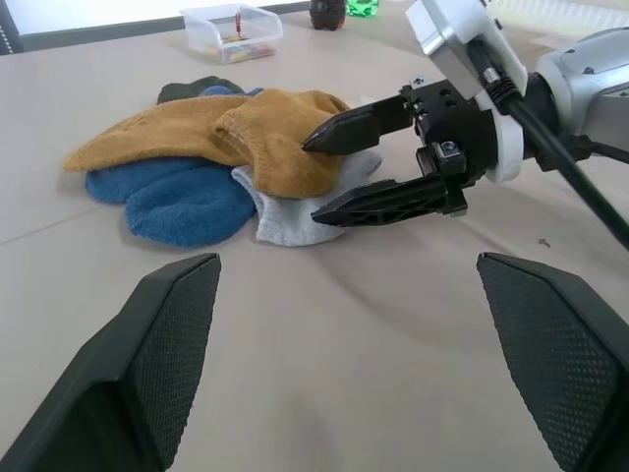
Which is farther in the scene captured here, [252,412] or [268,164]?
[268,164]

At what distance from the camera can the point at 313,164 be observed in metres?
0.251

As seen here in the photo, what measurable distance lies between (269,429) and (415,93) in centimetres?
19.2

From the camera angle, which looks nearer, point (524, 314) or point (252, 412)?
point (524, 314)

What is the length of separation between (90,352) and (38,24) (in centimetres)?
80.5

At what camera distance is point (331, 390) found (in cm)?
16.6

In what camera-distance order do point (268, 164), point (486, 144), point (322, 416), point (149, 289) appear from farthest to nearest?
point (268, 164) → point (486, 144) → point (322, 416) → point (149, 289)

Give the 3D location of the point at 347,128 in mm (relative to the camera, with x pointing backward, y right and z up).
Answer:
(-248, 22, 71)

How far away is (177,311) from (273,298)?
131 millimetres

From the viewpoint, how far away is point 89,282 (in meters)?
0.209

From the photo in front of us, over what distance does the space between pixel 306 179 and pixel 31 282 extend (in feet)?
0.542

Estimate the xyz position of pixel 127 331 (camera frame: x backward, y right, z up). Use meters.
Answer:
(-0.064, -0.031, -0.016)

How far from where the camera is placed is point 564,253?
23.3 centimetres

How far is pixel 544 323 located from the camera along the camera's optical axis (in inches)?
2.92

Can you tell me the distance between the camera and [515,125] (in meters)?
0.186

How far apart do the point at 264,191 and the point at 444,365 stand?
0.144 m

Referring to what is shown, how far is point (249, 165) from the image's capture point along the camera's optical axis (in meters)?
0.272

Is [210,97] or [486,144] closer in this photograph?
[486,144]

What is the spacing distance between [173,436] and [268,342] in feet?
0.369

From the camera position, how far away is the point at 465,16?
144 millimetres

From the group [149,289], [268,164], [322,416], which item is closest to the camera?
[149,289]

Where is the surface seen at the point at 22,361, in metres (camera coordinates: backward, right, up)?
(-0.173, -0.132, -0.056)

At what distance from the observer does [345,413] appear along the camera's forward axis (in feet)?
0.519
